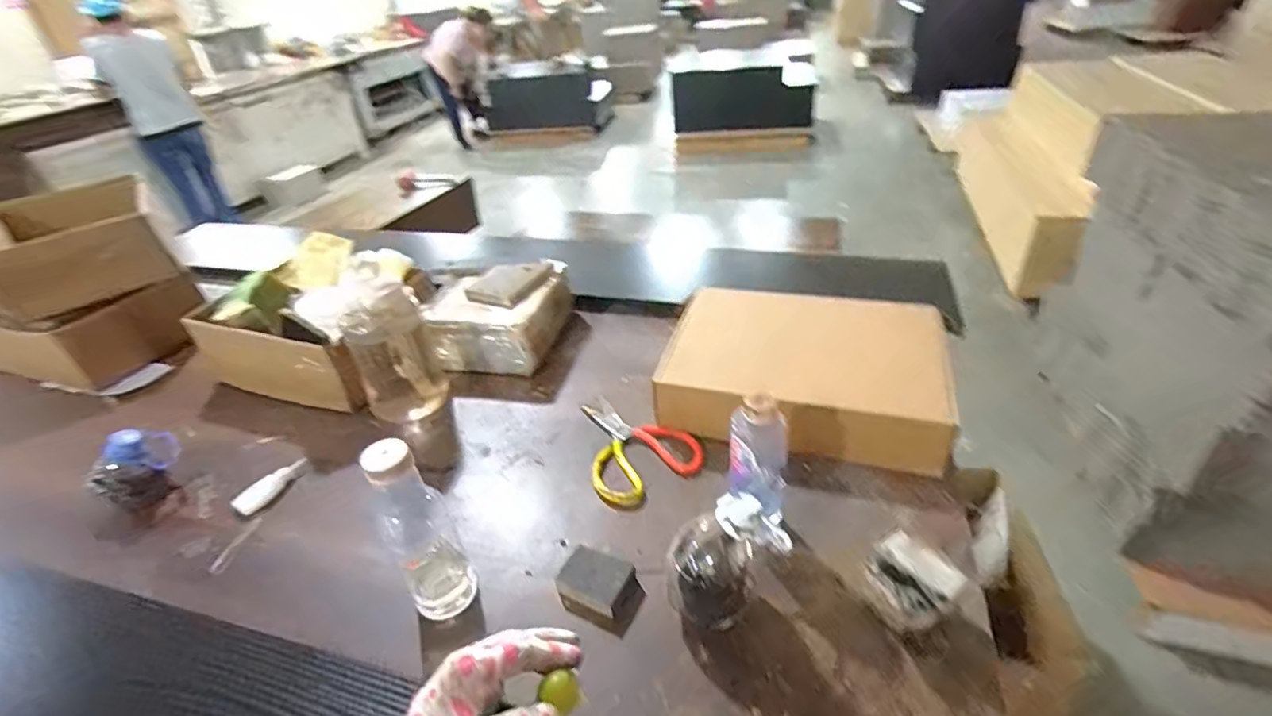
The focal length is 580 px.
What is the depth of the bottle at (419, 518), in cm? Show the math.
Opposite edges: (373, 443), (459, 615)
Actual size ≈ 18.8 cm
Size in pixels = √((459 − 373)² + (615 − 443)²) = 192 px
Depth = focal length × actual size ÷ size in pixels = 580 × 18.8 ÷ 192 = 56.8 cm
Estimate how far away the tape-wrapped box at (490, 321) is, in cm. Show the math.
Opposite edges: (420, 308), (574, 308)
Actual size ≈ 26.5 cm
Size in pixels = 574 − 420 = 154 px
Depth = focal length × actual size ÷ size in pixels = 580 × 26.5 ÷ 154 = 99.8 cm
